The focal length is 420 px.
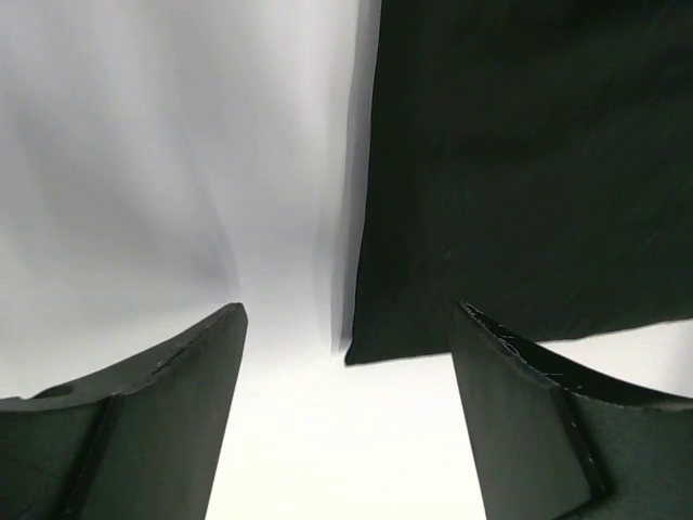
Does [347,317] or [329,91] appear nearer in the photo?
[329,91]

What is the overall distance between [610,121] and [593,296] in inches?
3.67

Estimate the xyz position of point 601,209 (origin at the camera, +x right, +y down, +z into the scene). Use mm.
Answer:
(122, -23, 202)

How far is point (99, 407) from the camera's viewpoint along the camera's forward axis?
0.210 ft

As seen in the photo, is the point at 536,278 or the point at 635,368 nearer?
the point at 536,278

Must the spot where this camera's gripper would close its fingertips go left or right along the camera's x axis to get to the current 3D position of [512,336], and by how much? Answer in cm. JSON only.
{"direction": "right", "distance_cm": 4.4}

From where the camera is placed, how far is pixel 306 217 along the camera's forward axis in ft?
0.509

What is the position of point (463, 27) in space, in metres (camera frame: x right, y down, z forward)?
(0.039, -0.078, 0.143)

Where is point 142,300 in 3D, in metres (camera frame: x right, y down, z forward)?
(-0.071, 0.015, 0.145)

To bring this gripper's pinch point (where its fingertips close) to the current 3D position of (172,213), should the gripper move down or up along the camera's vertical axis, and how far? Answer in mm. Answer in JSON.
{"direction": "up", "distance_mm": 32}

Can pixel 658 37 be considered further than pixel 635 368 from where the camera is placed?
No

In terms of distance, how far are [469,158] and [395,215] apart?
0.036 metres

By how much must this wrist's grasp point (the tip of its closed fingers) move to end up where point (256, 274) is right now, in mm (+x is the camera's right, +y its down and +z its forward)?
(-32, -12, 7)

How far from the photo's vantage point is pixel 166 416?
0.086 metres

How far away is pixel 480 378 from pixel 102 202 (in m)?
0.122

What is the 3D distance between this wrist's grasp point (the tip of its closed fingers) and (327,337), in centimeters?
3.4

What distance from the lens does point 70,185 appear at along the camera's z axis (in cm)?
12.4

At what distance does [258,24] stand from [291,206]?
5.8 centimetres

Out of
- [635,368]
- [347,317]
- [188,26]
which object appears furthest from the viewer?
[635,368]

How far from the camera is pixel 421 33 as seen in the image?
14.1 cm

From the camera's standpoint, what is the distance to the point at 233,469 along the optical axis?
0.187m

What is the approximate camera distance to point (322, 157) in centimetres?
14.9

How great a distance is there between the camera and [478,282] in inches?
7.73

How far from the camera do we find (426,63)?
14.6 cm

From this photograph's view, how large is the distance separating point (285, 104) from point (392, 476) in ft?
0.640

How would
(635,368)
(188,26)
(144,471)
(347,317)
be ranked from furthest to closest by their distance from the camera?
(635,368), (347,317), (188,26), (144,471)

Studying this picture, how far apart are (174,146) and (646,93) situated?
0.192 m
